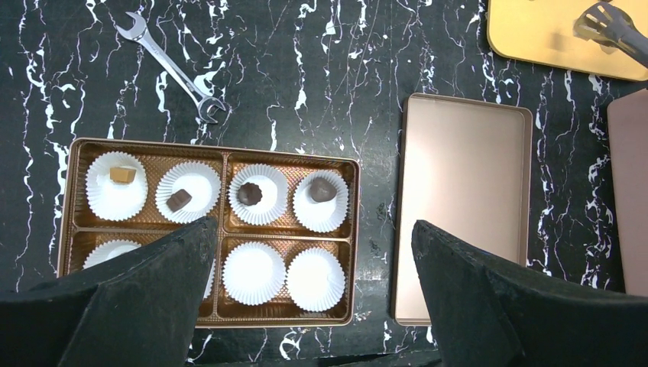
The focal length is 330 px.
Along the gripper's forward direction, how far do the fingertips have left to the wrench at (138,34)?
Approximately 32.5 cm.
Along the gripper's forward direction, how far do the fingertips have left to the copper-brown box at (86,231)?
Approximately 10.6 cm.
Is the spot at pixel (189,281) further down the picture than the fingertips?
Yes.
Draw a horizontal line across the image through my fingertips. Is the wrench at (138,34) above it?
Yes.
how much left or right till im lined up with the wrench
Left 22.2 cm.
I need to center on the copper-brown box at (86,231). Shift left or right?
Left.
